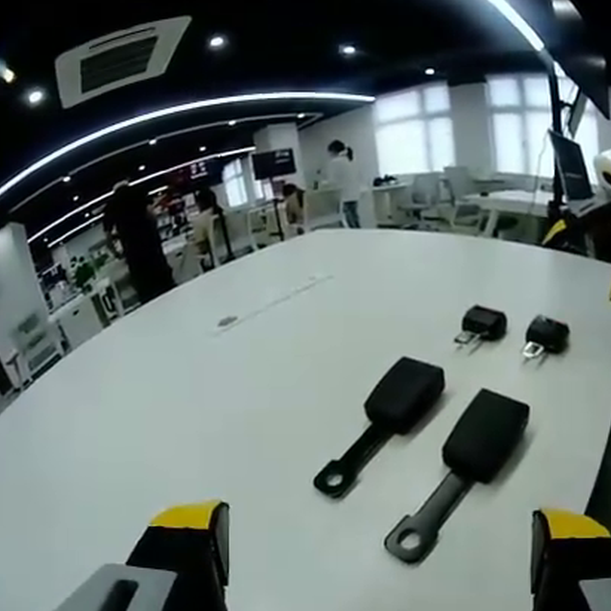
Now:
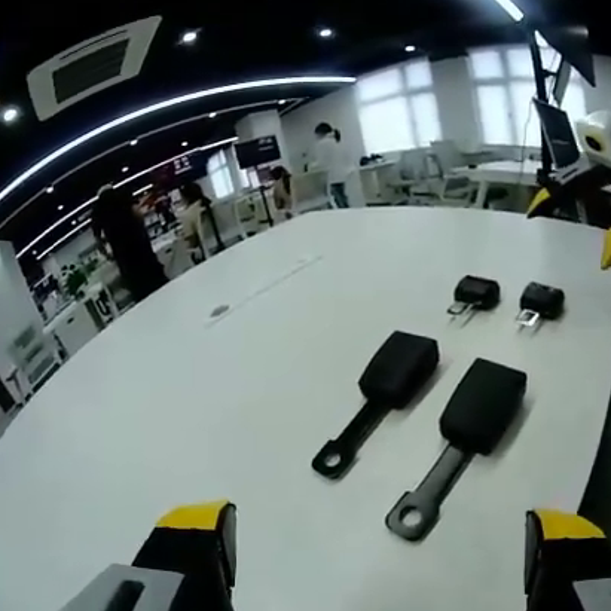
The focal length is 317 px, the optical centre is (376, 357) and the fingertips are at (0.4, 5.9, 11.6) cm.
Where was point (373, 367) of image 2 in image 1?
[379, 391]
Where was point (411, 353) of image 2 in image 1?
[417, 379]
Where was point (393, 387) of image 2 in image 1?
[397, 412]
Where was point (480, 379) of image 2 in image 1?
[484, 409]
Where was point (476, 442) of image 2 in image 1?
[477, 470]
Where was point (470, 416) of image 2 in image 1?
[473, 445]
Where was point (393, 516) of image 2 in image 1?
[392, 538]
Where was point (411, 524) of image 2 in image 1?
[409, 546]
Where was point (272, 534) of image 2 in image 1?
[270, 546]
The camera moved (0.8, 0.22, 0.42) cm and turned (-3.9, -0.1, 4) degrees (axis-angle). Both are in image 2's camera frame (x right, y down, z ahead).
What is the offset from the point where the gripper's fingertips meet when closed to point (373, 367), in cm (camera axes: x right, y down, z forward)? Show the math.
Match in image 1: (379, 391)
Lens distortion: small
With the camera's turn undone = (379, 391) rotated by (3.9, 0.1, -4) degrees = (381, 369)
Disparity in x = 381 - 373 = 8 px, too small to triangulate
Depth by eye ~ 28.1 cm
Right of the camera = (x - centre x) * depth / focal length = (373 - 376) * 28.1 / 317 = -0.3 cm
Down from the camera = (y - centre y) * depth / focal length = (367 - 357) * 28.1 / 317 = 0.9 cm
Offset = (right, down, depth) - fingertips = (-0.3, 0.9, 28.1) - (0.4, 5.9, 11.6) = (-0.7, -5.0, 16.5) cm
Between the fingers? no
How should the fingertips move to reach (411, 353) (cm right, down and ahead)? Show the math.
Match in image 1: (417, 379)
Lens distortion: small
With the camera's turn undone = (417, 379) rotated by (3.9, 0.1, -4) degrees = (418, 354)
Disparity in x = 418 - 411 = 7 px, too small to triangulate
Depth by eye ~ 28.7 cm
Right of the camera = (x - centre x) * depth / focal length = (411 - 376) * 28.7 / 317 = 3.2 cm
Down from the camera = (y - centre y) * depth / focal length = (353 - 357) * 28.7 / 317 = -0.4 cm
Offset = (right, down, depth) - fingertips = (3.2, -0.4, 28.7) - (0.4, 5.9, 11.6) = (2.8, -6.3, 17.1) cm
Between the fingers? no
